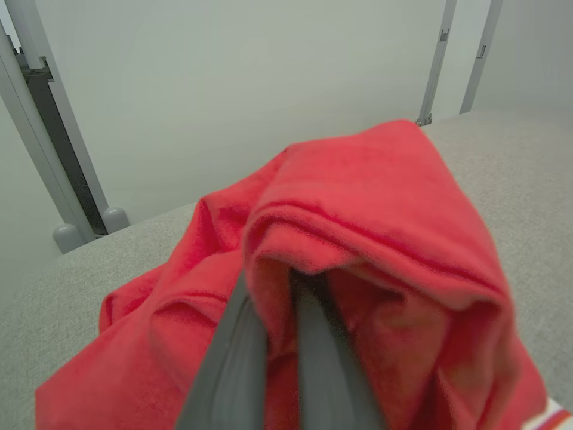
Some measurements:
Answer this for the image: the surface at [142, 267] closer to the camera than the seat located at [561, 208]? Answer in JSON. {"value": true}
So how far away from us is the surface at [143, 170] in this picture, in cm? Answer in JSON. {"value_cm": 53.4}
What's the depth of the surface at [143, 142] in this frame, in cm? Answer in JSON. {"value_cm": 50.8}
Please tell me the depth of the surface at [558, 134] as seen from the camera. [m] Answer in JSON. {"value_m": 0.496}
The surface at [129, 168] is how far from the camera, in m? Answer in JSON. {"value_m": 0.516}
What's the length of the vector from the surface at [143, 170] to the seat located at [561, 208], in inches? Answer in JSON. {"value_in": 23.9}
